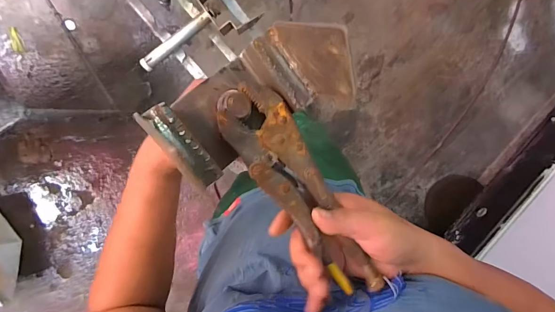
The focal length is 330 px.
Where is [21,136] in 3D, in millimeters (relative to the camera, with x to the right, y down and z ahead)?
(-1074, -83, 1380)

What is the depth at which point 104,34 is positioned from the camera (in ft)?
4.64

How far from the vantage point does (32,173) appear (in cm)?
142.9

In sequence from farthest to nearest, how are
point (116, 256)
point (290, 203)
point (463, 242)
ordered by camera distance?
point (463, 242) > point (116, 256) > point (290, 203)

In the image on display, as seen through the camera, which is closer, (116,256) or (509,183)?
(116,256)

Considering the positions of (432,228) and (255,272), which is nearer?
(255,272)

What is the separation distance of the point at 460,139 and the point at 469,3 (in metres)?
0.63

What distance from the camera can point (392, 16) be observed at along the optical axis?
1458mm

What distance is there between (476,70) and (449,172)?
1.656 ft

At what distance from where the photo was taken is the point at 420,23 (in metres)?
1.51

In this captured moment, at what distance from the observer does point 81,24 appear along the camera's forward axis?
1358 millimetres

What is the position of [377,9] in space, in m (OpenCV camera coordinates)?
(0.447, -0.658, 1.463)

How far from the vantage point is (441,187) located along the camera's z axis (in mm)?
1511

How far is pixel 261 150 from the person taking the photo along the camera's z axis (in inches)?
11.53

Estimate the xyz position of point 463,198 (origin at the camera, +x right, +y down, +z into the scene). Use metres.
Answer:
(0.844, 0.192, 1.478)

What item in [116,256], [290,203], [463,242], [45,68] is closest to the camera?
[290,203]

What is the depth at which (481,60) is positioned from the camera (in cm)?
154.9

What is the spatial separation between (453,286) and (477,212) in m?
1.08

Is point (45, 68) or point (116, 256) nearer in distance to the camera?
point (116, 256)

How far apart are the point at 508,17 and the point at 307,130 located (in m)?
1.28

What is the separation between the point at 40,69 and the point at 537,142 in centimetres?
202.3

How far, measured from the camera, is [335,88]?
0.28 meters

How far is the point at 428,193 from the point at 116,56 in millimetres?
1562
